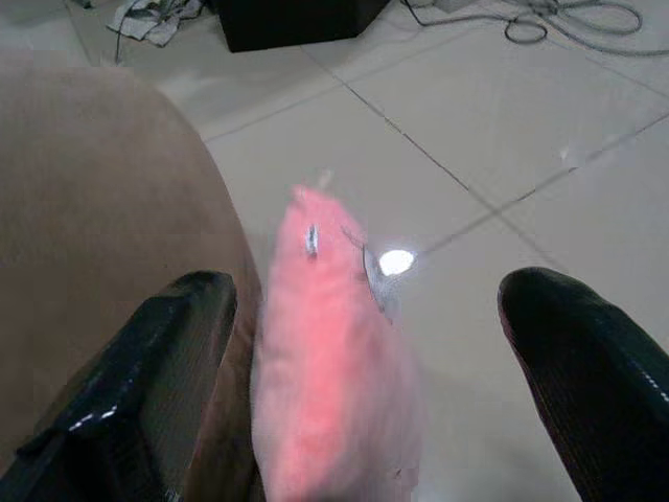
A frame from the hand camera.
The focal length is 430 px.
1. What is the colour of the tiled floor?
The tiled floor is a pale greyish white.
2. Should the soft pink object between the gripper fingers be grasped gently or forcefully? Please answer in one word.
Gently
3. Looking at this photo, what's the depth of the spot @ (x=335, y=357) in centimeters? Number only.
31.2
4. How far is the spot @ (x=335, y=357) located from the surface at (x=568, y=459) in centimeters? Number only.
24.1
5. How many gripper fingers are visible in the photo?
Two gripper fingers are visible.
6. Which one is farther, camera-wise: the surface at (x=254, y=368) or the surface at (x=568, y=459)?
surface at (x=254, y=368)
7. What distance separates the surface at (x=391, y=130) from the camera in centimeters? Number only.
99.4
